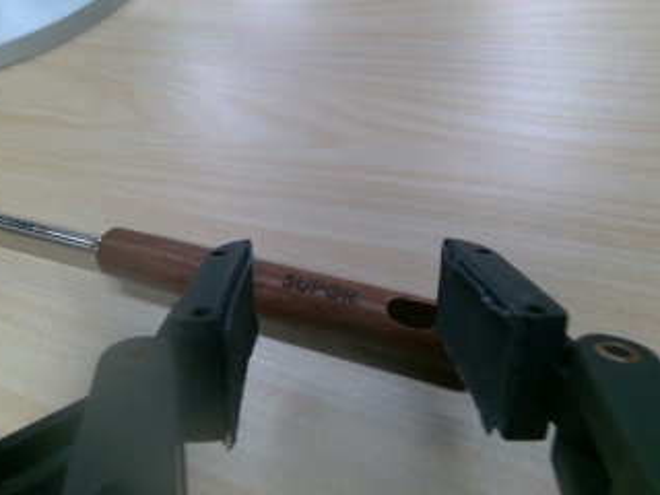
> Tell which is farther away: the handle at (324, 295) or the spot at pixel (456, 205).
The spot at pixel (456, 205)
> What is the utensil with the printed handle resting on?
A light wood-grain surface
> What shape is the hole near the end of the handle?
An elongated oval
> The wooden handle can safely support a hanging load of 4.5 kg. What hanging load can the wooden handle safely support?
4.5 kg
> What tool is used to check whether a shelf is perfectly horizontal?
A spirit level
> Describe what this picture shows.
A dark gripper's two jaws are positioned over a brown wooden handle marked SUPOR, with a thin metal shaft, lying on a light wood-grain surface.
